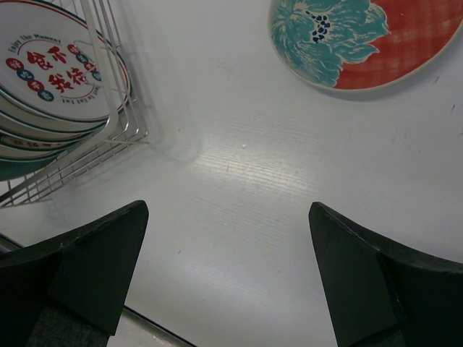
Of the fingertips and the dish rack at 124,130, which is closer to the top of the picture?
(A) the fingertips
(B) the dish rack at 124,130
B
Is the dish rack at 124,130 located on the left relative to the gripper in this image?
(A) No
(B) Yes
B
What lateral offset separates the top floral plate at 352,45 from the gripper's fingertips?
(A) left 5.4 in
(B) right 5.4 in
B
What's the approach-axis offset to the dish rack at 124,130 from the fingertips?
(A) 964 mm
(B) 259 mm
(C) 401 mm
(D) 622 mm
B
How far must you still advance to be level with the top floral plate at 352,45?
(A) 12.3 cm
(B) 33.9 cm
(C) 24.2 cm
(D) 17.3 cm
C
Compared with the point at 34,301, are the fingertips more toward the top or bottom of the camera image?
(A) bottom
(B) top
B
